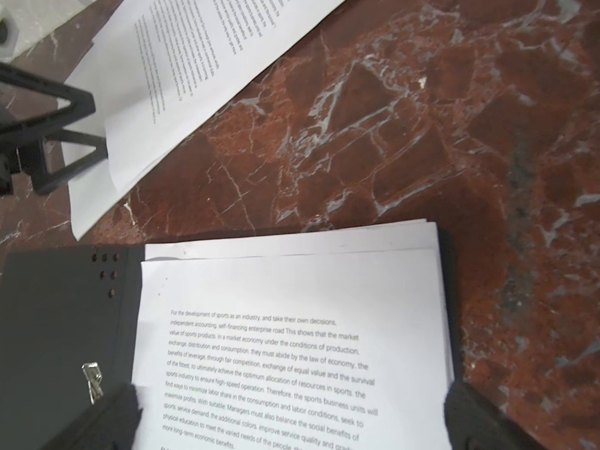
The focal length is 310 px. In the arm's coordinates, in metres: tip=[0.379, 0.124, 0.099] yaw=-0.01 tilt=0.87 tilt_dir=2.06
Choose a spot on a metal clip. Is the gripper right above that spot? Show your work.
Metal clip: at (91, 368)
Spot straight below the gripper: (362, 359)
Error right in the image ~ -0.199 m
Error up in the image ~ -0.015 m
Image right, in the arm's axes = (cos(yaw), sin(yaw)) = (cos(-0.01), sin(-0.01)) = (1.000, -0.010)
Image up, in the arm's axes = (-sin(yaw), cos(yaw)) = (0.010, 1.000)
Move = error right * image right + error up * image up = -0.199 * (1.000, -0.010) + (-0.015) * (0.010, 1.000) = (-0.199, -0.013) m
Target = tip + move = (0.379, 0.124) + (-0.199, -0.013) = (0.180, 0.111) m
Length of the move = sqrt((-0.199)**2 + (-0.013)**2) = 0.199 m
Lined up (within 0.02 m)? 0.199 >= 0.02, so no
